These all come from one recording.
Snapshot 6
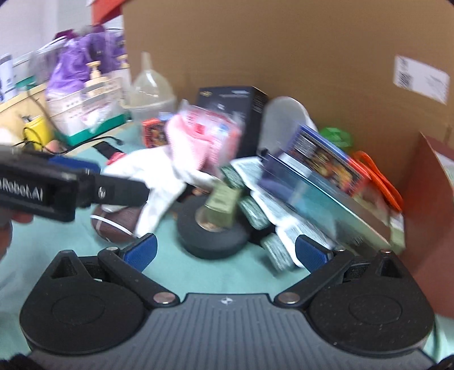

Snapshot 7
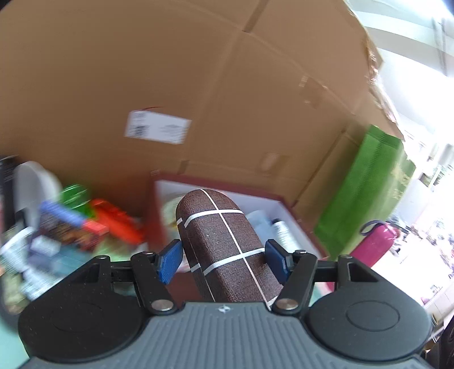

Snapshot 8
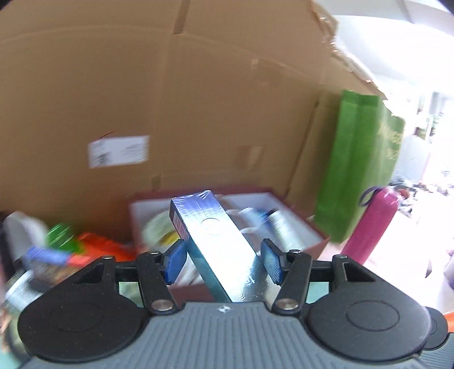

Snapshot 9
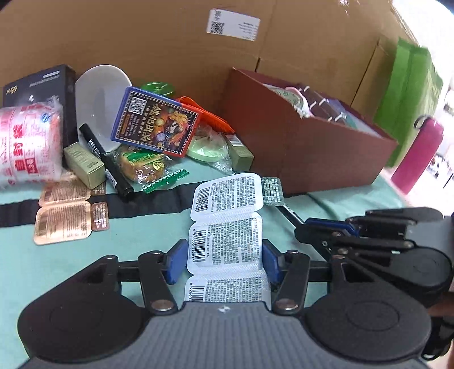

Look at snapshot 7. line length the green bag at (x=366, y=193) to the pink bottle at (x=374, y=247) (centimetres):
13.9
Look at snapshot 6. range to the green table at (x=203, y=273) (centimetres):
17.4
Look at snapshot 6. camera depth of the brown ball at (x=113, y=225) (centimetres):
17.6
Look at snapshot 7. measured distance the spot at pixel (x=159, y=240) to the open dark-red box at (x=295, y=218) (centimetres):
28.9
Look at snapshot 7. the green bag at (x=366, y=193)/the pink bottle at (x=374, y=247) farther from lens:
green bag
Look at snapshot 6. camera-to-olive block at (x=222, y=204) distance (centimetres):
18.6
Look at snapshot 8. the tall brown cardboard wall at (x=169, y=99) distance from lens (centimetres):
26.2
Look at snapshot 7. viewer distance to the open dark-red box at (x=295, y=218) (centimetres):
41.9
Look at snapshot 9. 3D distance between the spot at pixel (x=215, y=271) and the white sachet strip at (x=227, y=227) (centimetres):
3.4
